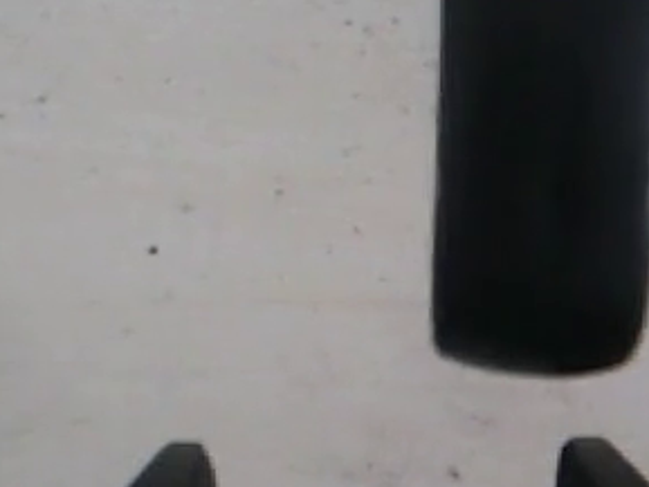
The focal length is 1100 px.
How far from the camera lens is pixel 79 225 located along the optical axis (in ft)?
0.561

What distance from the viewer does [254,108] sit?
16.5cm

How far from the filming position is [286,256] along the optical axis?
0.167m

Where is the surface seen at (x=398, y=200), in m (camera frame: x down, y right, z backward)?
(-0.006, 0.011, -0.164)

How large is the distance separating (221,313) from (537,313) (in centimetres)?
8.2

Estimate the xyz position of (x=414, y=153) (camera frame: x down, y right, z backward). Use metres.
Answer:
(-0.013, 0.013, -0.163)

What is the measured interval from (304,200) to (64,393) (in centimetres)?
4.8

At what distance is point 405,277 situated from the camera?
0.542ft

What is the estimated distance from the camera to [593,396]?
16.3 centimetres

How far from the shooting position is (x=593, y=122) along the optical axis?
88mm

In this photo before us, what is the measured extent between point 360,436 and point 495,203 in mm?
83

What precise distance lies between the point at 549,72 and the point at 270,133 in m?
0.082

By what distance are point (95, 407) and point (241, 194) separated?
0.132 feet

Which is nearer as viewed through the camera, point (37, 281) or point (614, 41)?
point (614, 41)

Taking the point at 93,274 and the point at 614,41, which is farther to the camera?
the point at 93,274

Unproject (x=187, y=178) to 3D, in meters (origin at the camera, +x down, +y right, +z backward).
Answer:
(-0.010, -0.021, -0.168)

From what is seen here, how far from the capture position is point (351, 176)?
16.4cm

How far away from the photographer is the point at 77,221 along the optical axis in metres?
0.171

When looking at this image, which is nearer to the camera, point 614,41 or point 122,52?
point 614,41

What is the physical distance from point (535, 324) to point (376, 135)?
7.3cm

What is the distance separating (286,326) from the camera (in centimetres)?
16.8
